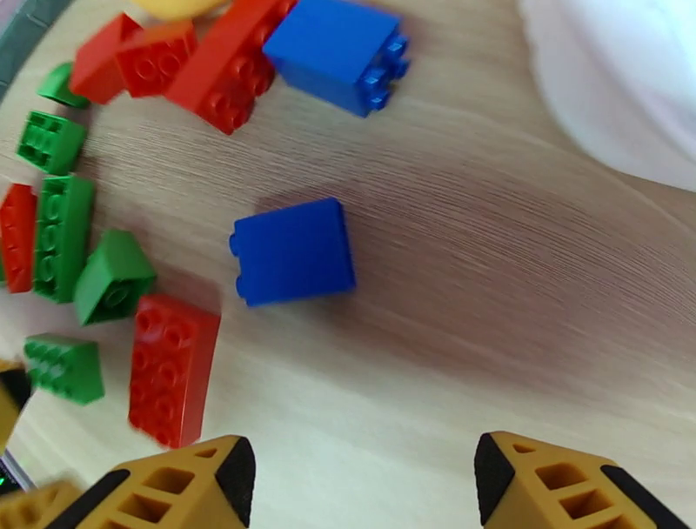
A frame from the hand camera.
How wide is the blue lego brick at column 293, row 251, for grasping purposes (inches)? 1.5
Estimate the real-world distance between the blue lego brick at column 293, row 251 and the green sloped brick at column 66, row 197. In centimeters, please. 12.6
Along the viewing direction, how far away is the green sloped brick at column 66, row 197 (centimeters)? 13.1
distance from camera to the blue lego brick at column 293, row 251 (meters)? 0.123
